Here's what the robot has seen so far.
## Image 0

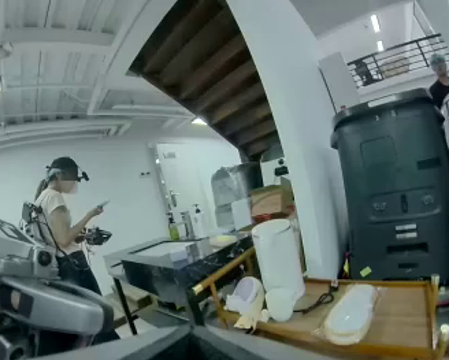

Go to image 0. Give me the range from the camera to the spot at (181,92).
roughly 254.8 cm
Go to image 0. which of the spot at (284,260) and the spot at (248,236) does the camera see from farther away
the spot at (248,236)
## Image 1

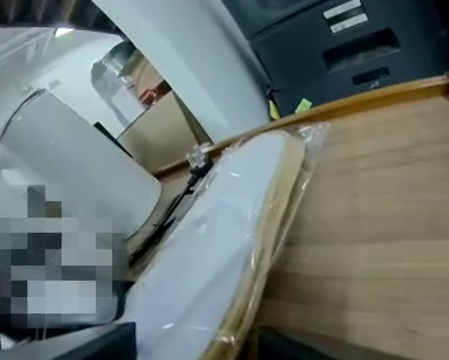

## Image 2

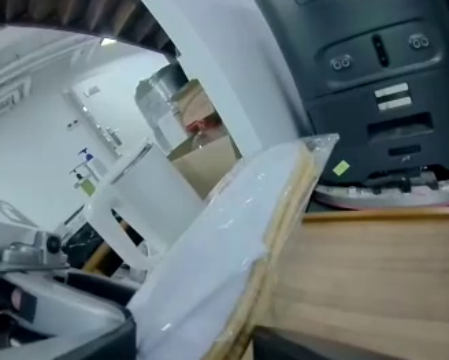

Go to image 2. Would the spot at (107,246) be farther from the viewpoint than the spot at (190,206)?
yes
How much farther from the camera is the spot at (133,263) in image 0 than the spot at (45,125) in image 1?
65.7 cm
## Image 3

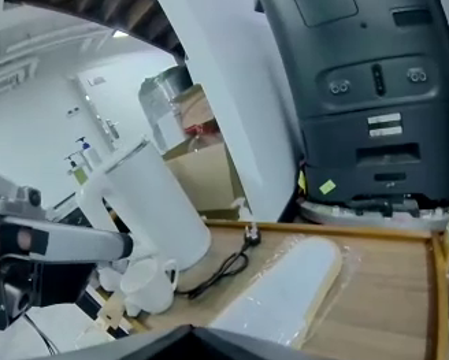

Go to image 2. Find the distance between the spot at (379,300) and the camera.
roughly 18.6 cm
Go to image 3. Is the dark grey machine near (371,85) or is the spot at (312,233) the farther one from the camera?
the dark grey machine near (371,85)
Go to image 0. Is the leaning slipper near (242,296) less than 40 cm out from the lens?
no
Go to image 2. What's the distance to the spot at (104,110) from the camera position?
roughly 297.8 cm
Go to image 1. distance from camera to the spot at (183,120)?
roughly 68.6 cm
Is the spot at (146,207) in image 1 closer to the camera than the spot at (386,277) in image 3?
no
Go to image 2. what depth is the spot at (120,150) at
roughly 305.7 cm
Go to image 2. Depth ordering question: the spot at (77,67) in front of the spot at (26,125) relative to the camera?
no
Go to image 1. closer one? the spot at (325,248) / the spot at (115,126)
the spot at (325,248)
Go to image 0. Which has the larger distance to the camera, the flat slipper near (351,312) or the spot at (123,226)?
the spot at (123,226)
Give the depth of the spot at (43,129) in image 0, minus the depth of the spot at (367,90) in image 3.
159.5 cm
